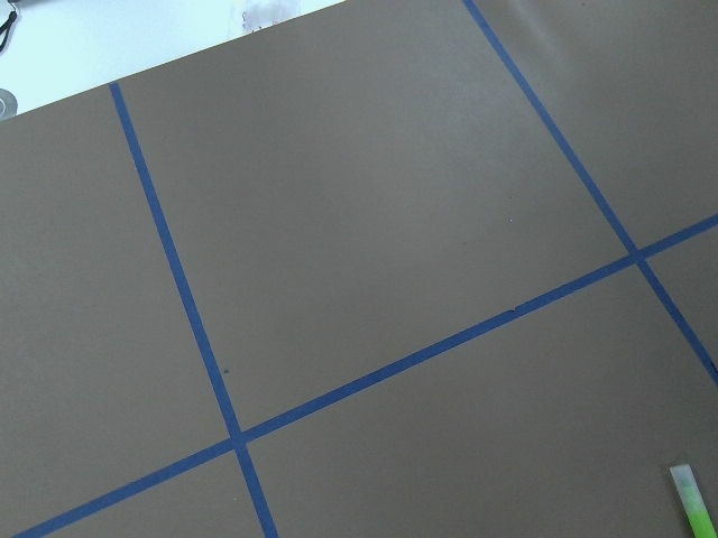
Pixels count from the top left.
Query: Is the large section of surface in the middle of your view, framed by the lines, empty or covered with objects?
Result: It is empty, apart from a few tiny specks.
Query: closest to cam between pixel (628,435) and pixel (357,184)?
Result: pixel (628,435)
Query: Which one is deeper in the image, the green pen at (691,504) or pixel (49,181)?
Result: pixel (49,181)
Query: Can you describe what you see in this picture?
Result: I see a grey-brown surface divided by blue lines into large sections, with a white area at the top left and part of a slim green and whitish object at the bottom right.
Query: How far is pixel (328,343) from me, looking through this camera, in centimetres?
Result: 46.8 centimetres
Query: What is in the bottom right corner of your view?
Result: It is a thin stick-like object, green with a pale whitish end, possibly a pen or marker.
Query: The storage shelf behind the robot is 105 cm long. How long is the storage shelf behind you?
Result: The storage shelf behind me is 105 cm long.
